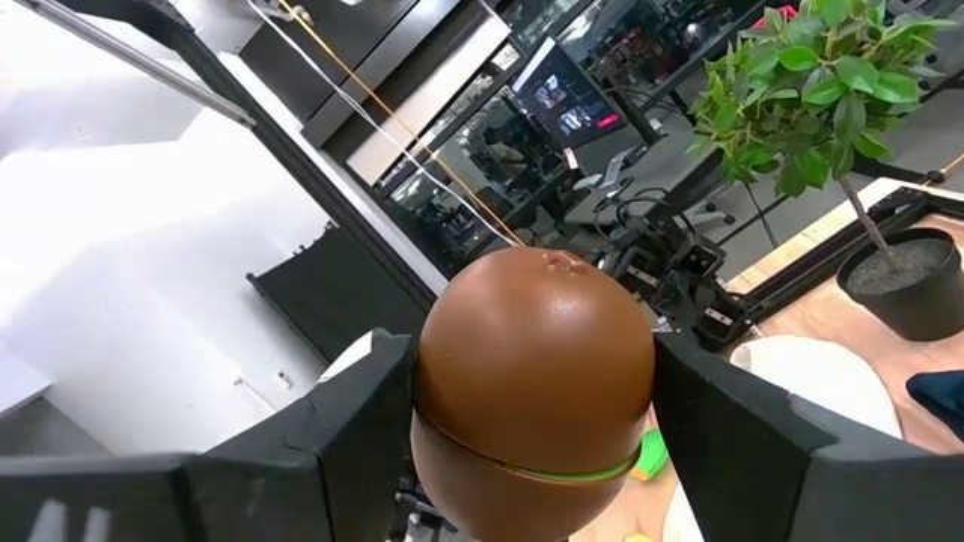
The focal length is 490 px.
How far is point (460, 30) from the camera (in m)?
3.179
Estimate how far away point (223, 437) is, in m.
2.832
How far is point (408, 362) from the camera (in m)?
0.097
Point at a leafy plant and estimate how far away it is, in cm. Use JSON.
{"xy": [815, 82], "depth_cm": 43.6}
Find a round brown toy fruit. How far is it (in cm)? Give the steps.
Position in the image: (536, 353)
Edge pixels: (415, 385), (648, 406)
Apparent size = √((648 - 415)² + (406 - 385)²) = 234 px
Physical size ≈ 4.7 cm
Distance from the camera = focal length × physical size / apparent size = 490 × 4.7 / 234 = 9.8 cm
